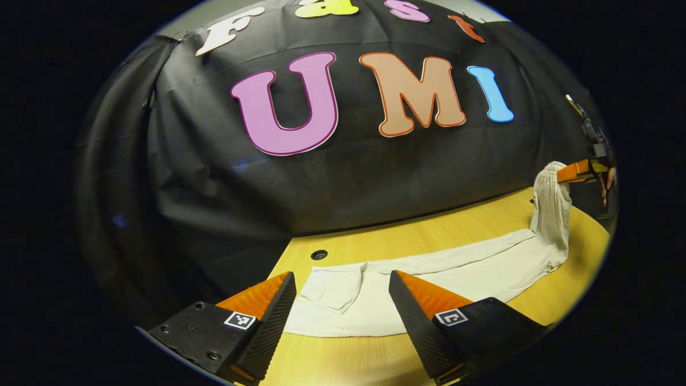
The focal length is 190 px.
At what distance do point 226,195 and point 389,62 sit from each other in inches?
26.07

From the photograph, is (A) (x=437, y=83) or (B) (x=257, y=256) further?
(B) (x=257, y=256)

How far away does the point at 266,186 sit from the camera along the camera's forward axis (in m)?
0.507

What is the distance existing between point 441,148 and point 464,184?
0.558 feet

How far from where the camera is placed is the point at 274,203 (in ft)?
1.754

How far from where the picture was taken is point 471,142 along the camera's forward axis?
0.479 meters

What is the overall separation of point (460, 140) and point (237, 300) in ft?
2.125

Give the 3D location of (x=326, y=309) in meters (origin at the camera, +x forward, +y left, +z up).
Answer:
(0.302, 0.032, -0.264)

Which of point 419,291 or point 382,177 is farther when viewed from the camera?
point 382,177

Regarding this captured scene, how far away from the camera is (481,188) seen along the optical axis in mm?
538

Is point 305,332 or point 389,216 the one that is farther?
point 389,216

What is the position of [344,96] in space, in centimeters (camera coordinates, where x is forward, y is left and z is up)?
(42.1, -0.5, 28.5)

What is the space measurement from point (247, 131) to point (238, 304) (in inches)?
19.35

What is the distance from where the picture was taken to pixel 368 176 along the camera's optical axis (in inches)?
20.45

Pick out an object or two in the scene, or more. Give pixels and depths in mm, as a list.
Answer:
- wooden table (434, 237): 468 mm
- trousers (463, 269): 301 mm

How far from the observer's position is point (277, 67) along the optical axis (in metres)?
0.375

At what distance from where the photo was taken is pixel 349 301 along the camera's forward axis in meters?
0.315

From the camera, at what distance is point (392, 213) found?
0.574 metres
